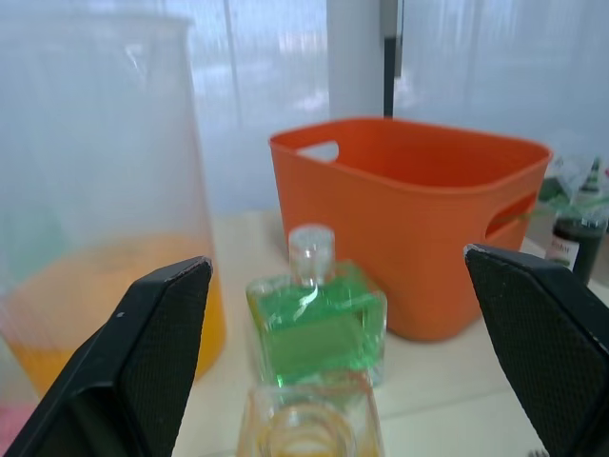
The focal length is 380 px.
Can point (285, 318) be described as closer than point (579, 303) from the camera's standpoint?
No

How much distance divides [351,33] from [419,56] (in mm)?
138

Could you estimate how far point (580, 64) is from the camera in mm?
761

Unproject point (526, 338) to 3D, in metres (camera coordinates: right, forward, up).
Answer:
(0.045, 0.074, -0.022)

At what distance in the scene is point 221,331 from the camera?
0.314m

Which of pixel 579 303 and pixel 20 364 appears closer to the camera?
pixel 579 303

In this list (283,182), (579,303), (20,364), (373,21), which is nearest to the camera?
(579,303)

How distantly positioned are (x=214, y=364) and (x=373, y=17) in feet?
1.974

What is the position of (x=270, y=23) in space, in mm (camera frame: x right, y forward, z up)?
(-48, 615, 339)

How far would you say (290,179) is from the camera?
0.351 metres

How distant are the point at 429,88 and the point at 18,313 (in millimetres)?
718

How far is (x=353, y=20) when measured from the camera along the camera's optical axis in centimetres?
63.7

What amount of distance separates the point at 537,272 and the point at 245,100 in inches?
25.18

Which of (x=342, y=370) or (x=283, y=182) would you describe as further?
(x=283, y=182)

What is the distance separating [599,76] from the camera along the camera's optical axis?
78.0 cm

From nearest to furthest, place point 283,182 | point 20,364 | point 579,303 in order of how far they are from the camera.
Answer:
point 579,303 < point 20,364 < point 283,182

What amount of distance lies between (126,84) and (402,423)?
28.2 centimetres

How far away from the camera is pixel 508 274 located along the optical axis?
7.8 centimetres

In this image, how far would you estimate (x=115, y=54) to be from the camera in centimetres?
20.3

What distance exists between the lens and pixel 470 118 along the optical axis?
0.754 metres

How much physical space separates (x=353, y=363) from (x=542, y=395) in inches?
8.06

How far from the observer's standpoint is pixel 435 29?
0.673 m

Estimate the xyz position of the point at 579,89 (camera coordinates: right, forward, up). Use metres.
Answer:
(0.594, 0.780, 0.297)
